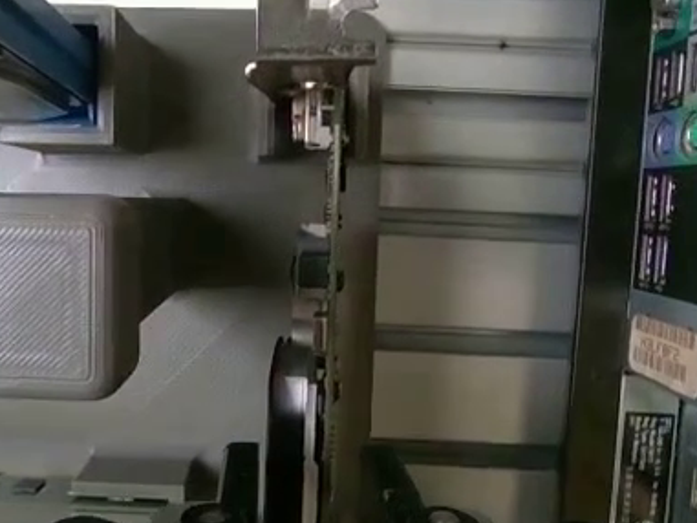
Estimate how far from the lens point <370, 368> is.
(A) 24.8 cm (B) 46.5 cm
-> (A) 24.8 cm
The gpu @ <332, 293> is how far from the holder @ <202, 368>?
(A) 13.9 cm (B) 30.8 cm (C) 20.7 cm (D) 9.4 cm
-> (D) 9.4 cm
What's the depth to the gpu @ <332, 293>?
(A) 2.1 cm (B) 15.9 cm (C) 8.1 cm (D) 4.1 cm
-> (B) 15.9 cm
